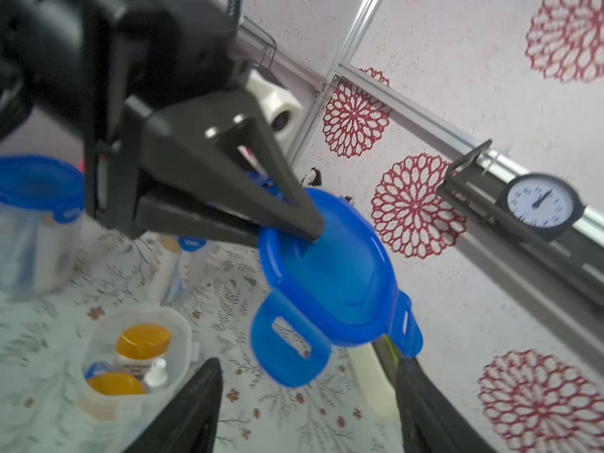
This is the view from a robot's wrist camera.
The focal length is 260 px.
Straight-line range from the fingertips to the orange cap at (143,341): 20.8 centimeters.
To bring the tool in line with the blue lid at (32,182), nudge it left.
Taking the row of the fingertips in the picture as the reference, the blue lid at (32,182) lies above it.
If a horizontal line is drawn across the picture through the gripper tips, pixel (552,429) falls below it.
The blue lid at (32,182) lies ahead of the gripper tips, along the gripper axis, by 19.3 centimeters.
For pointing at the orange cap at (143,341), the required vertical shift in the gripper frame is down.
